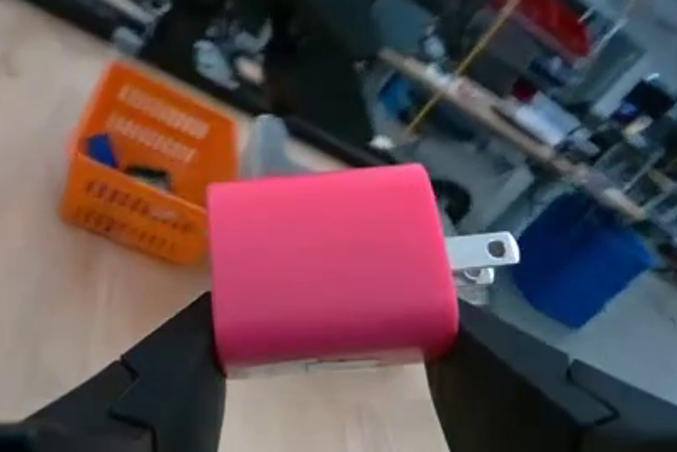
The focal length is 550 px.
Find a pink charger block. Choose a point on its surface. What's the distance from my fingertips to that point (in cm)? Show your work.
Where the fingertips would meet: pixel (325, 311), depth ≈ 10.9 cm
Pink charger block: pixel (333, 293), depth ≈ 8.2 cm
Ahead = object depth − fingertip depth = 8.2 − 10.9 = -2.7 cm
Right of the fingertips ≈ -0.1 cm
Down from the fingertips ≈ -0.7 cm
Total distance = √(ahead² + right² + down²) = √((-2.7)² + (-0.1)² + (-0.7)²) = 2.8 cm
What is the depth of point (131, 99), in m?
0.430
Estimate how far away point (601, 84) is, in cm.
423.8
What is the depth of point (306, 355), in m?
0.083
